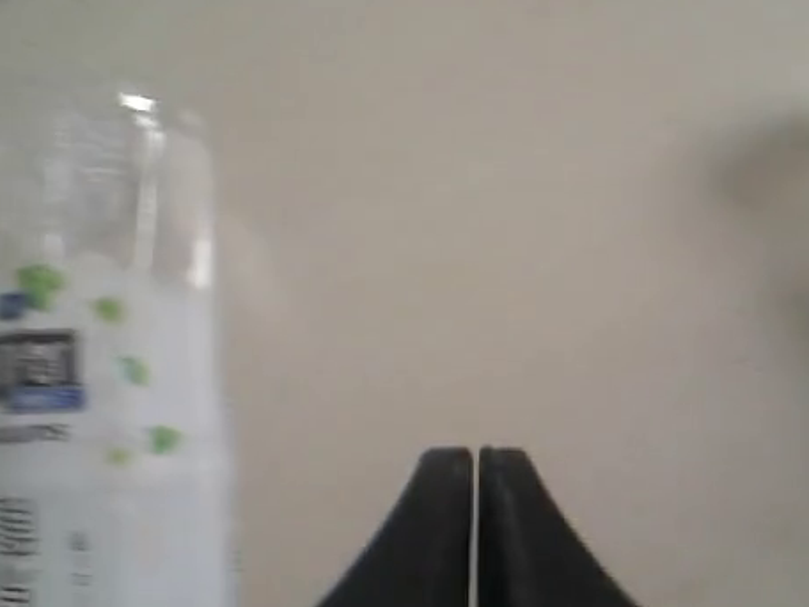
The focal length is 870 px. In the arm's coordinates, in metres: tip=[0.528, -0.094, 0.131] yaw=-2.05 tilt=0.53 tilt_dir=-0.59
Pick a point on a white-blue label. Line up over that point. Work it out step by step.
White-blue label: pixel (91, 428)
Where the gripper would land: (446, 465)
Error right in the picture ≈ -0.085 m
Error up in the picture ≈ 0.011 m
Picture right, in the arm's axes = (cos(yaw), sin(yaw)) = (cos(-2.05), sin(-2.05)) = (-0.461, -0.887)
Picture up, in the arm's axes = (-sin(yaw), cos(yaw)) = (0.887, -0.461)
Move = error right · picture right + error up · picture up = -0.085 · (-0.461, -0.887) + 0.011 · (0.887, -0.461) = (0.049, 0.070) m
Goal = tip + move = (0.528, -0.094) + (0.049, 0.070) = (0.577, -0.024) m
Length of the move = √(0.049² + 0.070²) = 0.085 m
Lined up already (within 0.02 m)? 0.085 ≥ 0.02, so no
